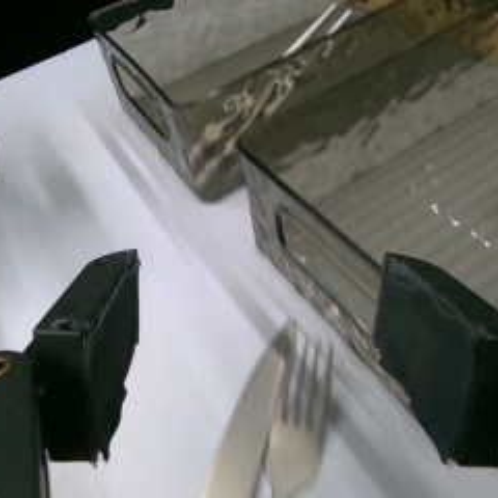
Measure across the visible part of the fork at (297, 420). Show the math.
True size ~ 2.3 cm
Edge pixels: (274, 416), (325, 425)
Size in the image = sqrt((325 - 274)**2 + (425 - 416)**2) = 52 px
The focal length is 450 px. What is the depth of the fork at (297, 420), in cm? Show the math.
Depth = focal length * true size / size in the image = 450 * 2.3 / 52 = 19.9 cm
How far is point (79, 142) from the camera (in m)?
0.368
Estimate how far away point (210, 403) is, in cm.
21.5
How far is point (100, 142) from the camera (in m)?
0.363
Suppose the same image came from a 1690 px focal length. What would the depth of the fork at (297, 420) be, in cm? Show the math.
Depth = focal length * true size / size in the image = 1690 * 2.3 / 52 = 74.7 cm
